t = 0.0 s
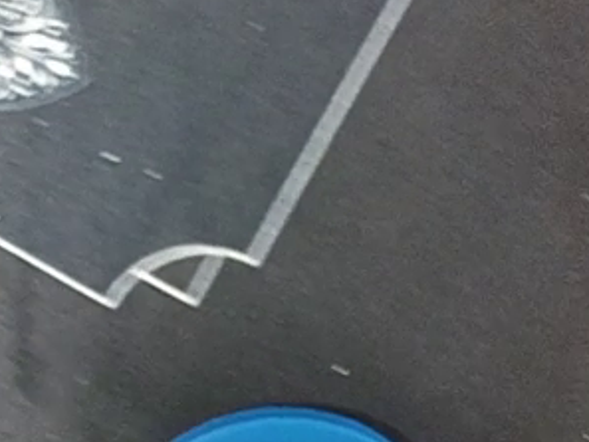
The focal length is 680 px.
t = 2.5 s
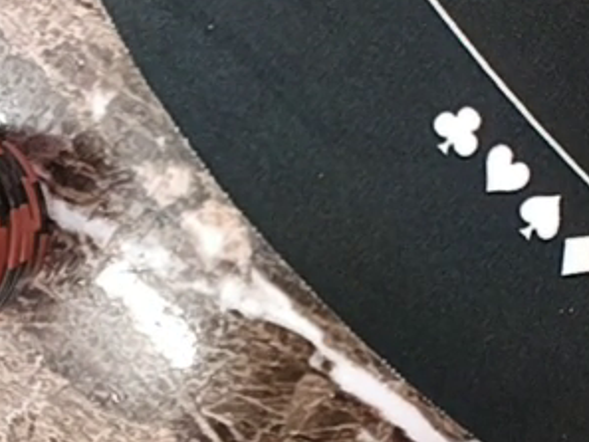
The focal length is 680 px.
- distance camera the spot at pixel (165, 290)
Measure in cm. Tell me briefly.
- The camera is separated from the spot at pixel (165, 290) by 12.6 centimeters.
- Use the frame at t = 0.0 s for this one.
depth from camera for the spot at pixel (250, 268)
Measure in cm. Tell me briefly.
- The depth of the spot at pixel (250, 268) is 8.8 centimeters.
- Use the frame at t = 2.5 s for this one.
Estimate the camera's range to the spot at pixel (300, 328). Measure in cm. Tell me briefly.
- Along the camera's viewing axis, the spot at pixel (300, 328) is 12.5 centimeters out.
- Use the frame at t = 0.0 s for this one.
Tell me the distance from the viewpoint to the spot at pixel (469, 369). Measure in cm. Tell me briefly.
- Seen from the camera, the spot at pixel (469, 369) lies at a depth of 9.1 centimeters.
